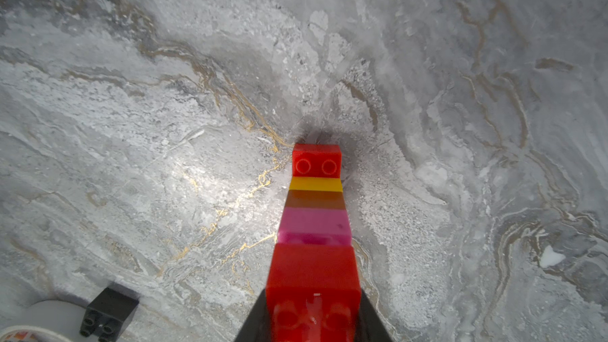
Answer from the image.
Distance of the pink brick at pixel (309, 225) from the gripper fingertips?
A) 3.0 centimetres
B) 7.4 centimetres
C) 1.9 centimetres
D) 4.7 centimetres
A) 3.0 centimetres
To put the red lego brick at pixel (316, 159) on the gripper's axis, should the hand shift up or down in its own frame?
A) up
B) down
A) up
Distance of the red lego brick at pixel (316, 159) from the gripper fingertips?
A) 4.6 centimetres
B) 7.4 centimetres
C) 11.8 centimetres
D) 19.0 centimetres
B) 7.4 centimetres
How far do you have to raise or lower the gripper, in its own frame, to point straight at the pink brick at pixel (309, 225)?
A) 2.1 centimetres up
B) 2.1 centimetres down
A) 2.1 centimetres up
